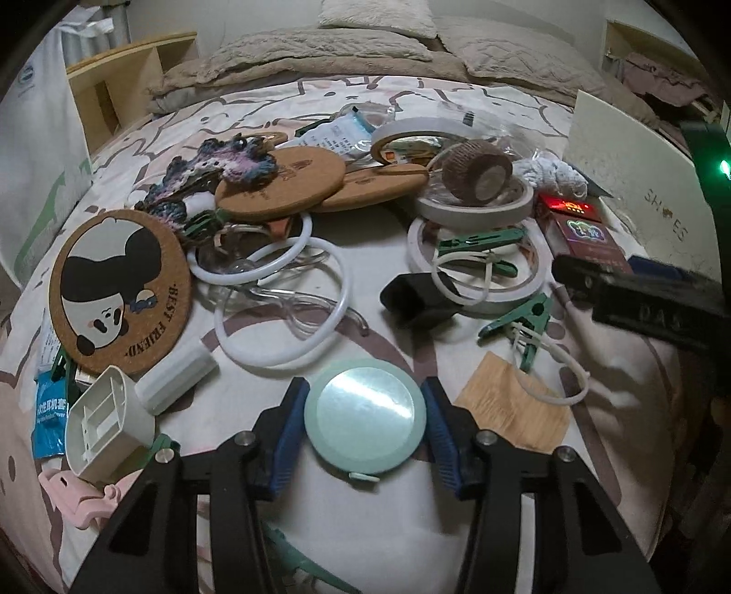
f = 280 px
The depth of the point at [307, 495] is 3.7 in.
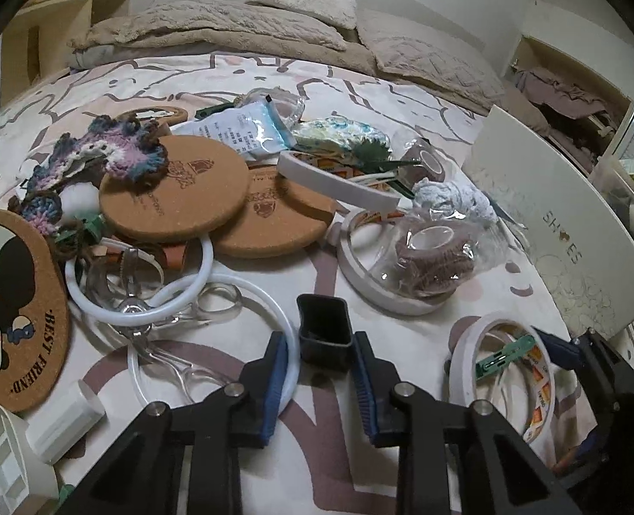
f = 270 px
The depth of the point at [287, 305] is 5.3 in.
